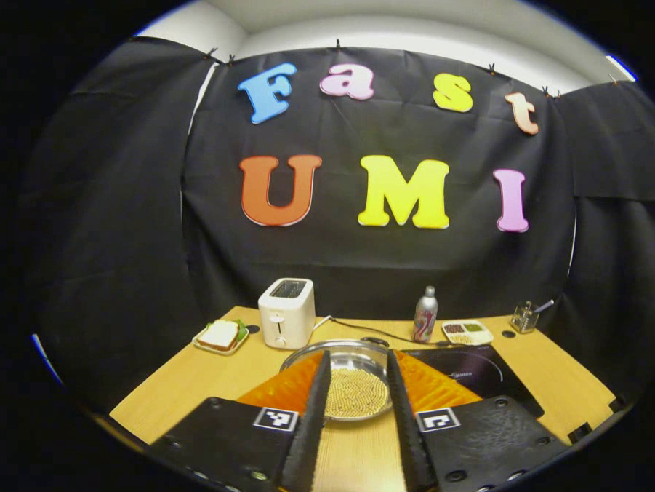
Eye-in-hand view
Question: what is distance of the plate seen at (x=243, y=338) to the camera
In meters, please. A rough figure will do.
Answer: 0.55m

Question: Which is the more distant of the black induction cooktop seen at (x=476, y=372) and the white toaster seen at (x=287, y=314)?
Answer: The white toaster

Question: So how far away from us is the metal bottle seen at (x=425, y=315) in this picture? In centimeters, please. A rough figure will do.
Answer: 54cm

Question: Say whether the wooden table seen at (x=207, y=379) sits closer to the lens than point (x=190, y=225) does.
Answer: Yes

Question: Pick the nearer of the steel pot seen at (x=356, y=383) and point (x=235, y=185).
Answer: The steel pot seen at (x=356, y=383)

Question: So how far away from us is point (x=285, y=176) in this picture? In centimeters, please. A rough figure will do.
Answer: 82cm

